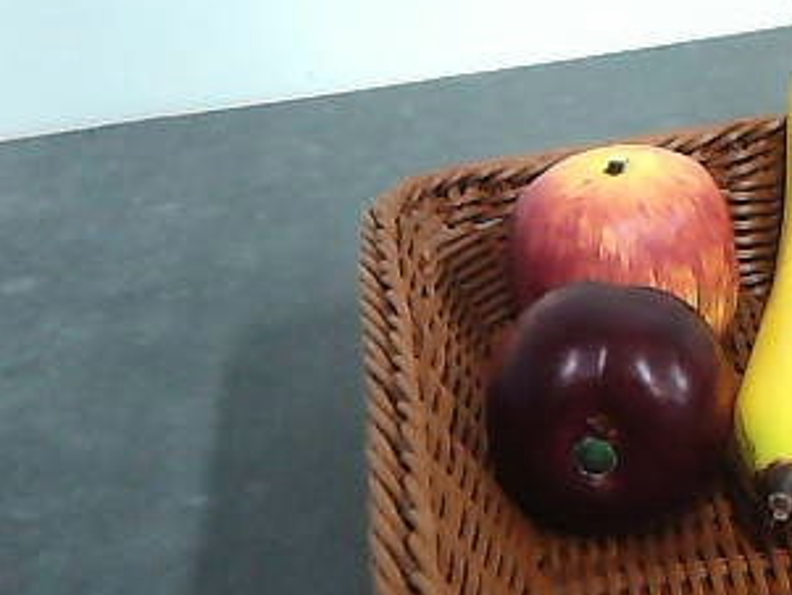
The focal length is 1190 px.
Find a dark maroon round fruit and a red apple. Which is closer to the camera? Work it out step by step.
Dark maroon round fruit: pixel (611, 393), depth: about 29.1 cm
Red apple: pixel (622, 211), depth: about 33.8 cm
Depths: 29.1 < 33.8
Closer to the camera: dark maroon round fruit
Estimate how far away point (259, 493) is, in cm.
36.8
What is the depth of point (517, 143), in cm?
60.4
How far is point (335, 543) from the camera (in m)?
0.343
